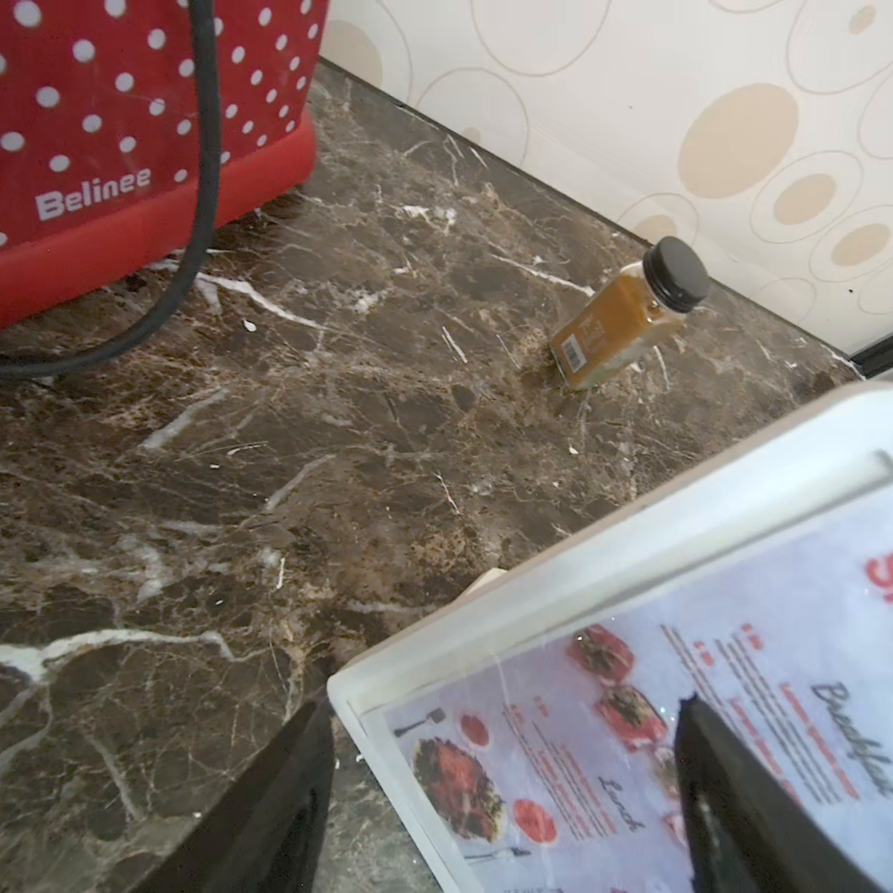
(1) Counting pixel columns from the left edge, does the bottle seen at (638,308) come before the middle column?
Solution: no
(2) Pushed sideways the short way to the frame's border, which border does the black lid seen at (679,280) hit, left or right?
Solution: right
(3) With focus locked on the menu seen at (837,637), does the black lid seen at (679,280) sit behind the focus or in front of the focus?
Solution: behind the focus
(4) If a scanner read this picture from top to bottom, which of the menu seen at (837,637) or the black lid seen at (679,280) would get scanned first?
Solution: the black lid
